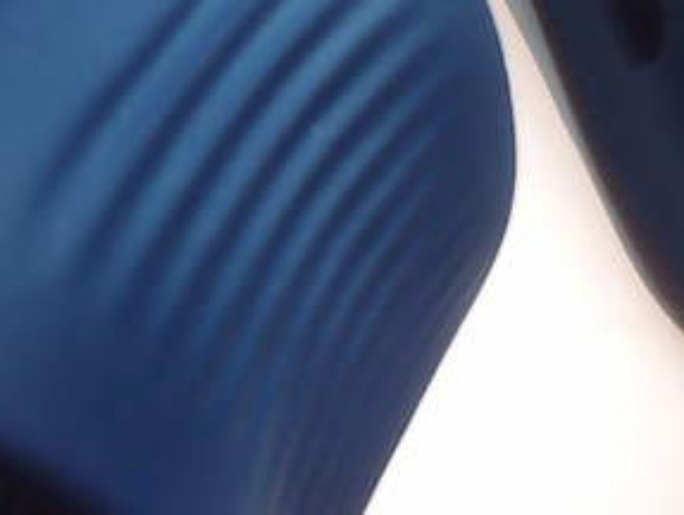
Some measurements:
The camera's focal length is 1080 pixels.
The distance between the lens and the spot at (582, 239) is 28 cm.
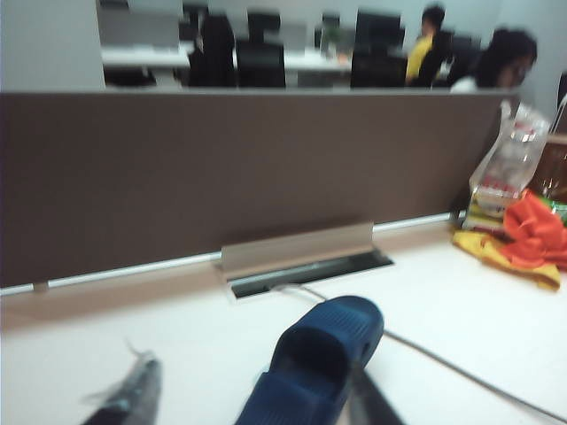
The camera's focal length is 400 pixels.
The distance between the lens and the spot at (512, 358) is 66 cm.
